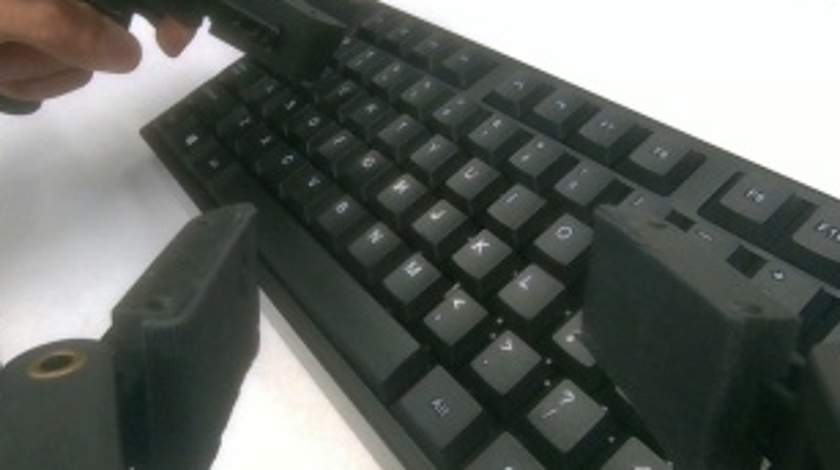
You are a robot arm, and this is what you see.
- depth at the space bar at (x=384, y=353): 16.3 cm
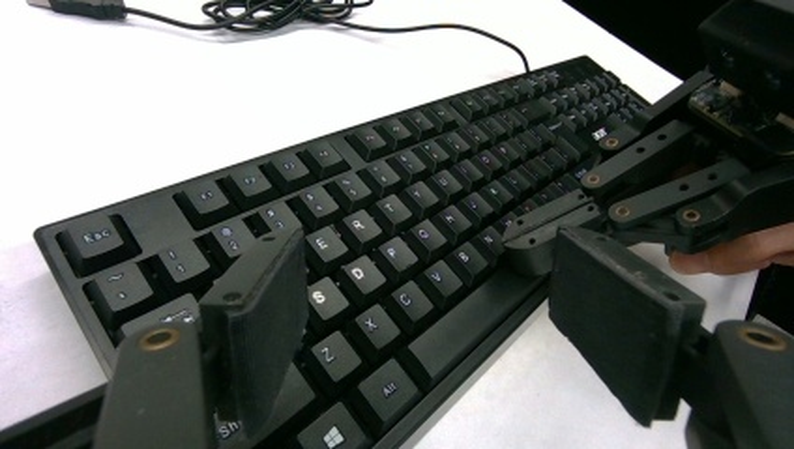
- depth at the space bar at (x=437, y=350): 15.2 cm
